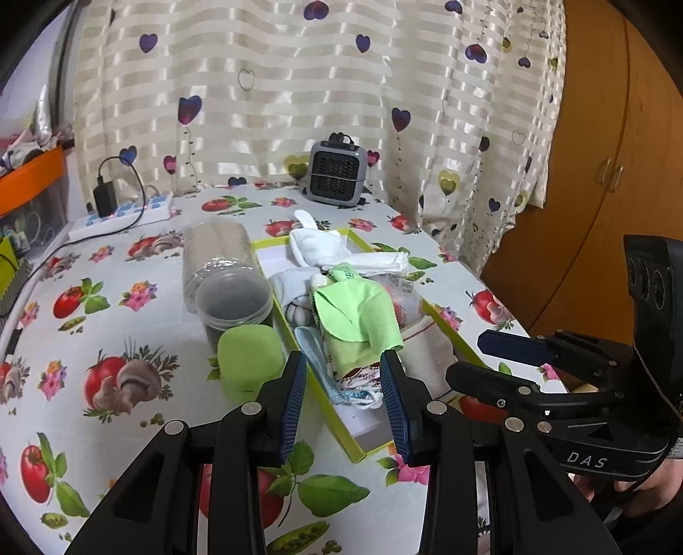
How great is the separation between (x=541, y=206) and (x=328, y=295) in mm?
954

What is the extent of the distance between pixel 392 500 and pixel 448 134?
2.480 ft

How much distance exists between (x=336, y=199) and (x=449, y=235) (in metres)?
0.625

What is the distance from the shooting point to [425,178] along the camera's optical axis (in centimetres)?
59.3

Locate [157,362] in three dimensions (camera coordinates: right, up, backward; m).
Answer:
(-0.180, -0.071, -0.206)

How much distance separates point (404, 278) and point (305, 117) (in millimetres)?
467

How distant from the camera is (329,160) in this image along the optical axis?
47.7cm

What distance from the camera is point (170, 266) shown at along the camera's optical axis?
1.031ft

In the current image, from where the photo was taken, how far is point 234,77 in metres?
0.368

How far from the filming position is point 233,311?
20.1 cm

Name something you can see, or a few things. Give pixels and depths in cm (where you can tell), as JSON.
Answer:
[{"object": "grey heater", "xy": [337, 173], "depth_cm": 49.0}, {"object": "light green cloth", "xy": [363, 316], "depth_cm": 19.9}, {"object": "clear plastic jar", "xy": [222, 273]}, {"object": "yellow-green rimmed tray", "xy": [337, 420], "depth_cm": 17.5}]

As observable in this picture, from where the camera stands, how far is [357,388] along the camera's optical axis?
0.188m

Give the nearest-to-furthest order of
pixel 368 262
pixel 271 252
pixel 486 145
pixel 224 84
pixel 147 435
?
pixel 147 435
pixel 368 262
pixel 271 252
pixel 224 84
pixel 486 145

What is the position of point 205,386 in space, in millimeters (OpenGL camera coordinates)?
(-121, -86, -201)

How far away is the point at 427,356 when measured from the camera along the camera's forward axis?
19.6cm

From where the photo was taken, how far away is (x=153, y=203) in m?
0.408

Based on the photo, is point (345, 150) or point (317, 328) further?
point (345, 150)

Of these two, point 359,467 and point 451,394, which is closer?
point 359,467
